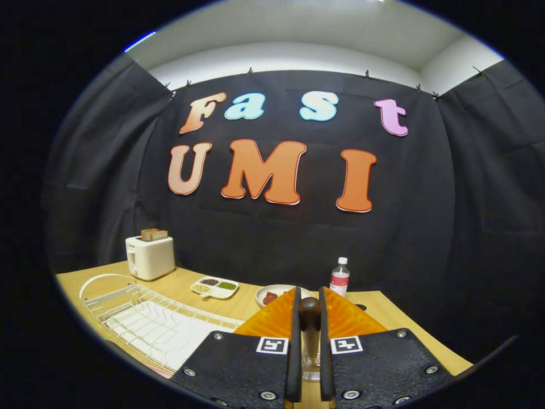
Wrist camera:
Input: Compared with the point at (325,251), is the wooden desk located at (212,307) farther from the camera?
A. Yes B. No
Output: B.
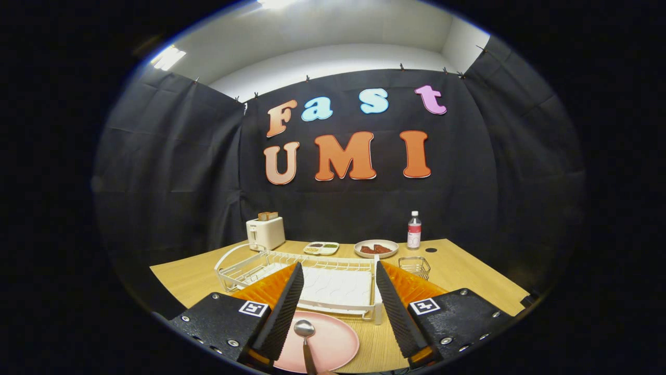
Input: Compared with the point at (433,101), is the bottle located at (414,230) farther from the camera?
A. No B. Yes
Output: A.
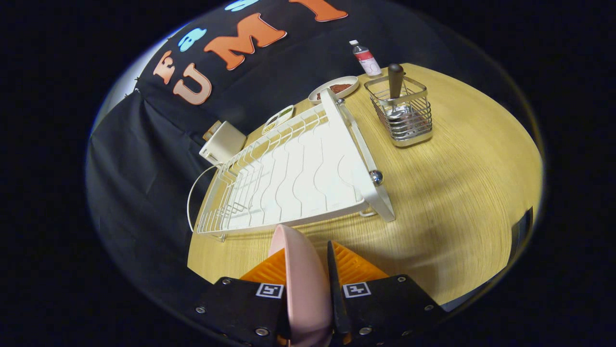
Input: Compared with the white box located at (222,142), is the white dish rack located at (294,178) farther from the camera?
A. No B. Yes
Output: A.
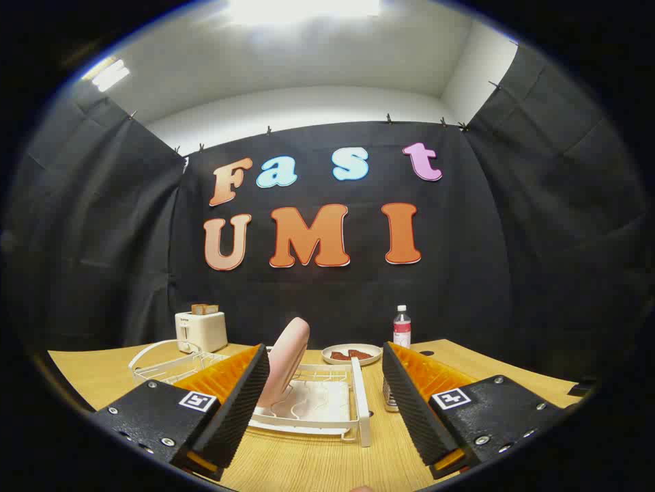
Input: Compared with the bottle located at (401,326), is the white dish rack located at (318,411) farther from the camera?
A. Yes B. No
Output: B.
